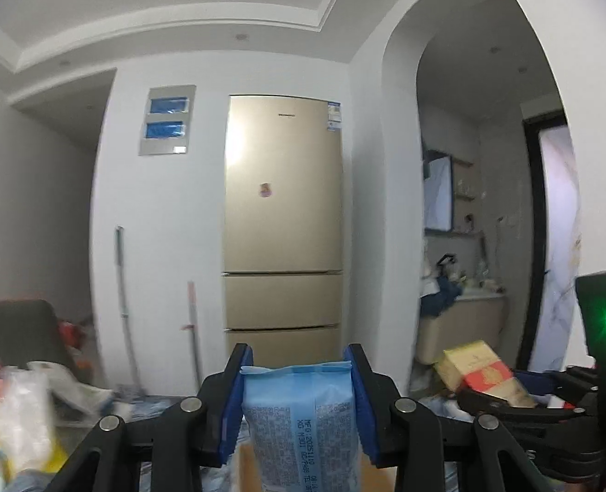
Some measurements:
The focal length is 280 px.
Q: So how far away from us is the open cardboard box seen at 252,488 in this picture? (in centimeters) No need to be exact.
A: around 30cm
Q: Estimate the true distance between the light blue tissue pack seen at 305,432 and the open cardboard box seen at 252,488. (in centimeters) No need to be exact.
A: around 37cm
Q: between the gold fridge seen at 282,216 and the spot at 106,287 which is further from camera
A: the spot at 106,287
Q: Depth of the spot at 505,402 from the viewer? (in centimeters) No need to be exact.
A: around 15cm
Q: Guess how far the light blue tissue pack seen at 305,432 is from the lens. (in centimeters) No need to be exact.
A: around 8cm
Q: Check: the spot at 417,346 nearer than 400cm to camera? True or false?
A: true
